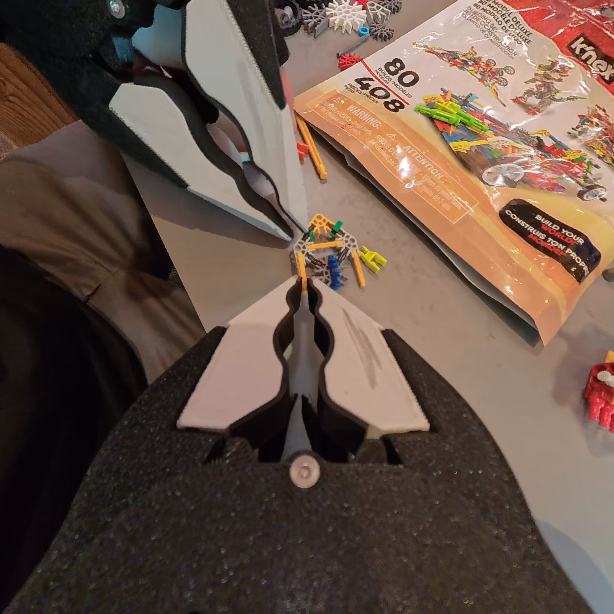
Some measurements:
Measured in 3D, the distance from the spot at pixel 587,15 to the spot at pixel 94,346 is 537 millimeters.
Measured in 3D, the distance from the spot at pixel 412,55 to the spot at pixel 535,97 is 113 millimeters.
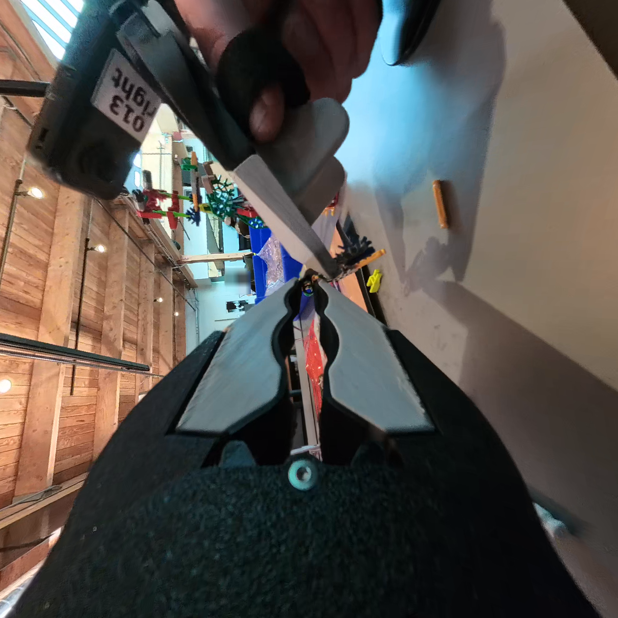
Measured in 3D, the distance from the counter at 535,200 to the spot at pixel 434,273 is 58 millimeters.
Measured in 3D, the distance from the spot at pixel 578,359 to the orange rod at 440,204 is 85 millimeters.
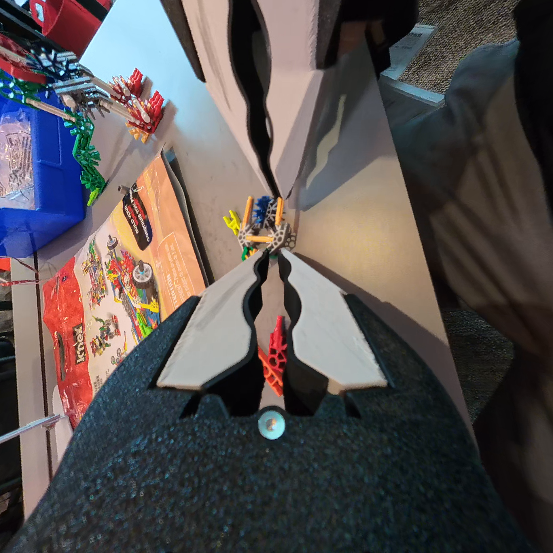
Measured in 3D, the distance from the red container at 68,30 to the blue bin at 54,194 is 2520 millimeters.
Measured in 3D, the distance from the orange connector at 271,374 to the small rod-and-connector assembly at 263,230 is 102 millimeters.
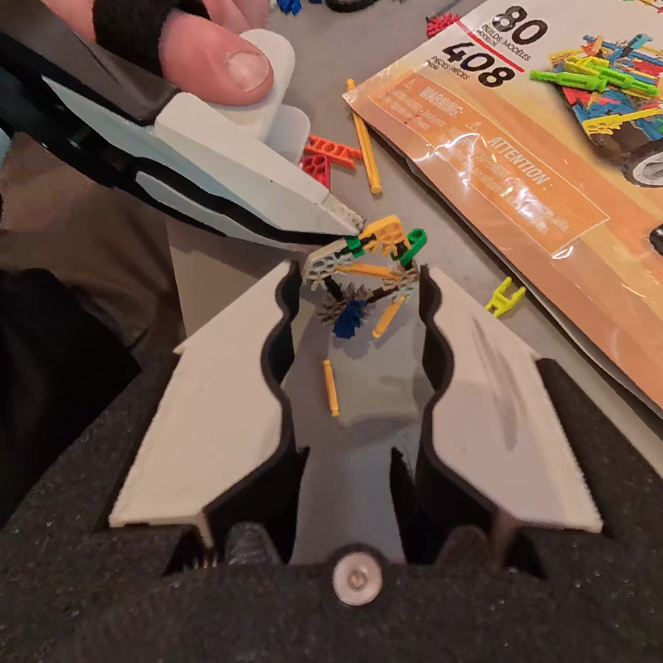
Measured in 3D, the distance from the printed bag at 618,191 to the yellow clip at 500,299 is 69 millimeters.
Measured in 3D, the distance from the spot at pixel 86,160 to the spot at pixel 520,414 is 184 millimeters.
